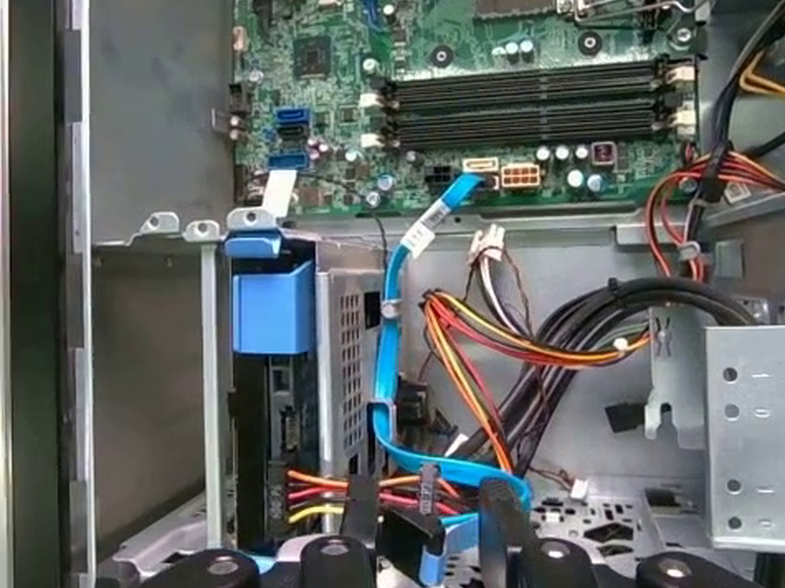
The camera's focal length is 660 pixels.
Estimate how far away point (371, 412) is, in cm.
27.5
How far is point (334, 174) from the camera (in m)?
0.36
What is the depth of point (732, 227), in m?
0.26
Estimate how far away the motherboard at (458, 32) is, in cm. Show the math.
Real size ~ 24.2 cm
Edges: (233, 32), (694, 32)
Size in pixels = 694 - 233 = 461 px
Depth = focal length * real size / size in pixels = 660 * 24.2 / 461 = 34.6 cm
